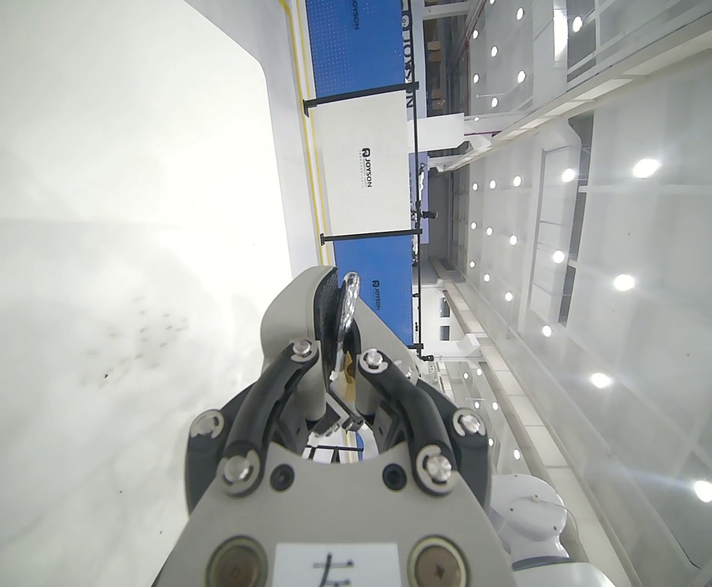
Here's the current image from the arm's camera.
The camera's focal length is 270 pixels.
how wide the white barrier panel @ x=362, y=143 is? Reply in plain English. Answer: Just about 87.9 cm.
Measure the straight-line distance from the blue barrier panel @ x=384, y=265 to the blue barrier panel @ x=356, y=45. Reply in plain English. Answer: roughly 211.8 cm
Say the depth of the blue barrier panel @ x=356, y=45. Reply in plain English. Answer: I'd say 230.9 cm.
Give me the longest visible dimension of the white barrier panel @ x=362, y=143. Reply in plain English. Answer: Best guess, 128.5 cm.
